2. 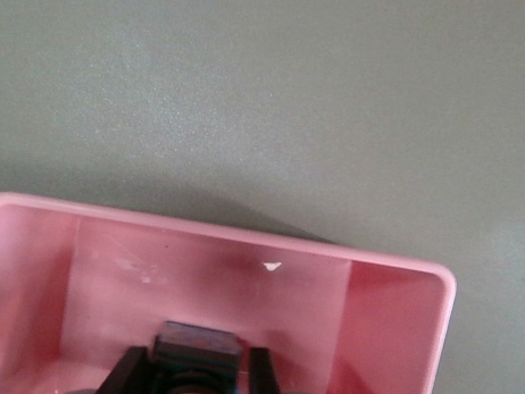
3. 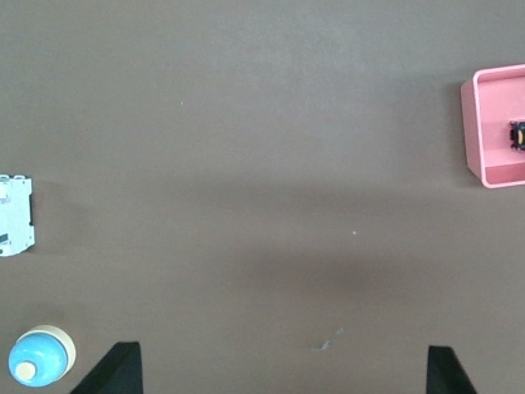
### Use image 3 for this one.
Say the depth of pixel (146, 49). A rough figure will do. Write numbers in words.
fifty-two centimetres

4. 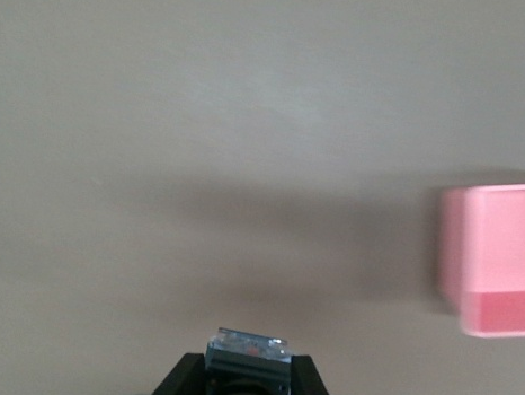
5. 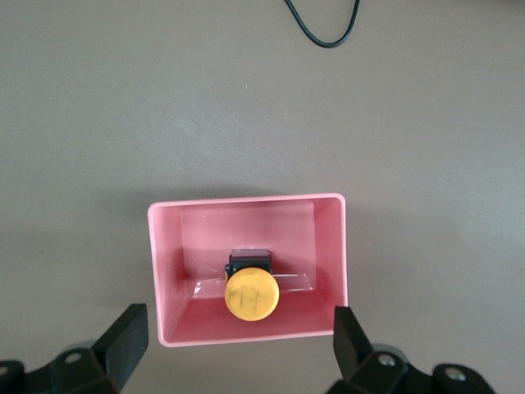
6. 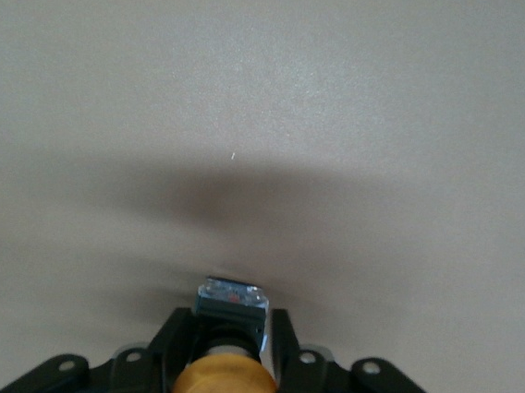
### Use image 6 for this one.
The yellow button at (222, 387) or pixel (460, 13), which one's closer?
the yellow button at (222, 387)

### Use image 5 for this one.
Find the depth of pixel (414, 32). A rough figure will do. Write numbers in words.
thirty centimetres

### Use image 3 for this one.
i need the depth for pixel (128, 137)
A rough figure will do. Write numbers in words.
fifty-four centimetres

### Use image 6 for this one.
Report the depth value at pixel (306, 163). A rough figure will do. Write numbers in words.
nineteen centimetres

